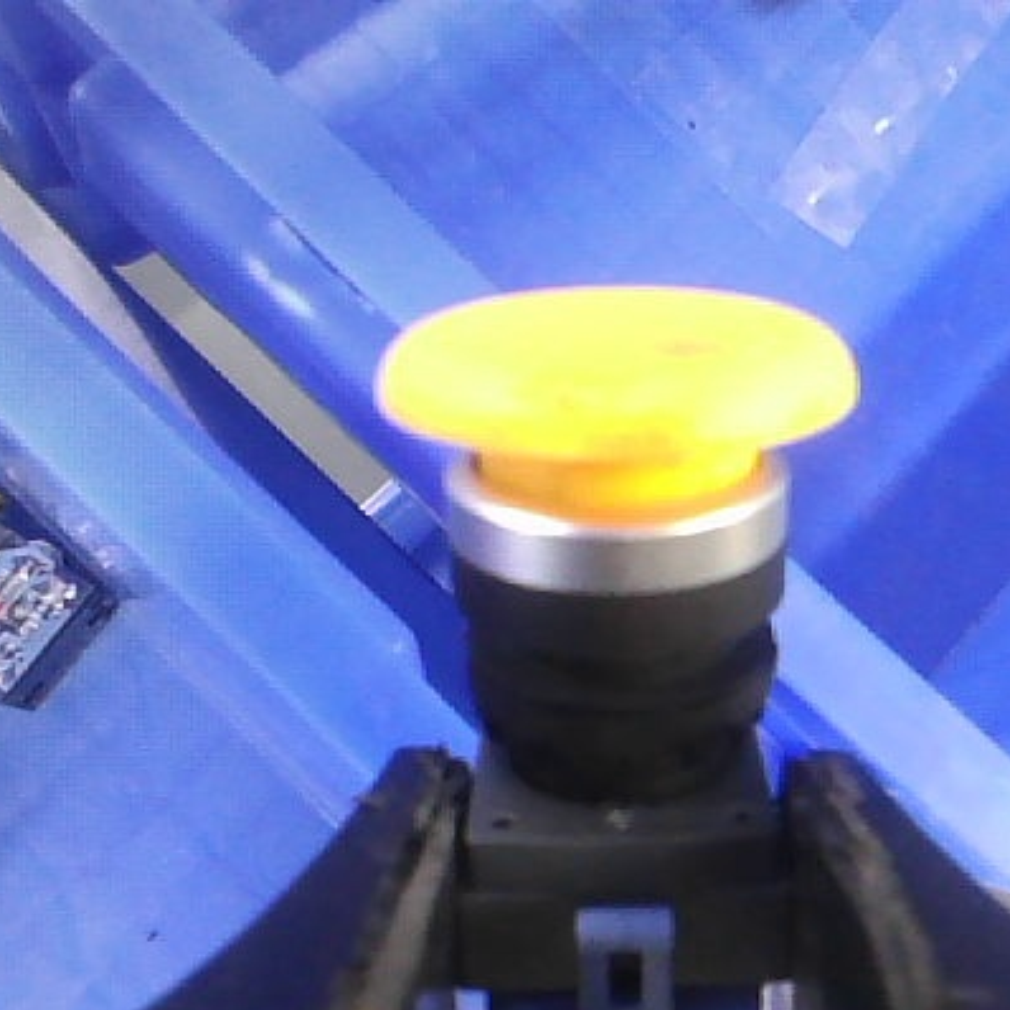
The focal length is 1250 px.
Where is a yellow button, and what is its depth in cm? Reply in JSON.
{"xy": [605, 404], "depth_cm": 9.8}
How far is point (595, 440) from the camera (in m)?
0.098
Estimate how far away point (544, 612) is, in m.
0.105
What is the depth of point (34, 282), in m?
0.209
